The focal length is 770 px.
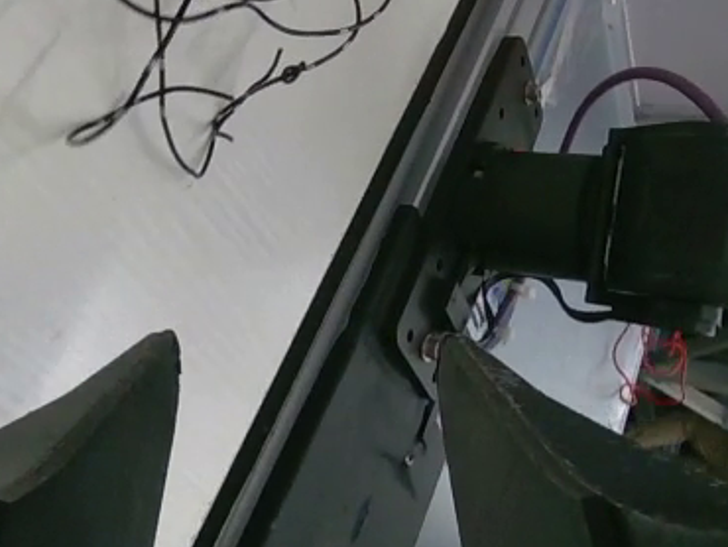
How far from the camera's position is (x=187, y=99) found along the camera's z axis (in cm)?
22.8

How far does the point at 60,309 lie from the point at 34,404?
2.5 centimetres

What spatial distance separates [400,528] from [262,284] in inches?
6.93

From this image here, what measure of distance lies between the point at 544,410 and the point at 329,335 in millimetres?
221

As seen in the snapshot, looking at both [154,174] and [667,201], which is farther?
[667,201]

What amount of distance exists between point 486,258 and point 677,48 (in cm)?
39.1

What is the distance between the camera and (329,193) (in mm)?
303

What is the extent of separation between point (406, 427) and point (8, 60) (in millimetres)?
261

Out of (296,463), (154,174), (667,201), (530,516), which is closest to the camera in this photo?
(530,516)

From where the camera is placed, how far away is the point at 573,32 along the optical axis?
530 millimetres

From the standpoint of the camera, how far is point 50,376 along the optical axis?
197 millimetres

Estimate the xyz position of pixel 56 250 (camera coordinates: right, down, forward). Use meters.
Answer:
(-0.079, -0.006, 0.193)

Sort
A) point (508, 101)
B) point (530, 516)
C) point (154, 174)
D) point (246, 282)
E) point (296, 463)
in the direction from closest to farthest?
1. point (530, 516)
2. point (154, 174)
3. point (246, 282)
4. point (296, 463)
5. point (508, 101)

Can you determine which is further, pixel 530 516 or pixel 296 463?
pixel 296 463

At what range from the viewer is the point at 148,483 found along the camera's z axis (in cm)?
11.9

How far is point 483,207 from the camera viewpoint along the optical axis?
378 millimetres

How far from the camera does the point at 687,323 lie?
33.0 cm

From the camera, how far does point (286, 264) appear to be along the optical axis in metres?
0.285

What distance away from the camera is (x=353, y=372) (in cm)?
32.9

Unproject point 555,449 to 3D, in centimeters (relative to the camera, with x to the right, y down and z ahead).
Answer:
(2.2, 2.0, 8.9)

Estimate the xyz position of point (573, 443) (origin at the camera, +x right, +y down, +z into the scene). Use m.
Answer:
(0.024, 0.020, 0.091)

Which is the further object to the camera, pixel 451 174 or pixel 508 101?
pixel 508 101

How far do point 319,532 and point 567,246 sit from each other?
169 millimetres
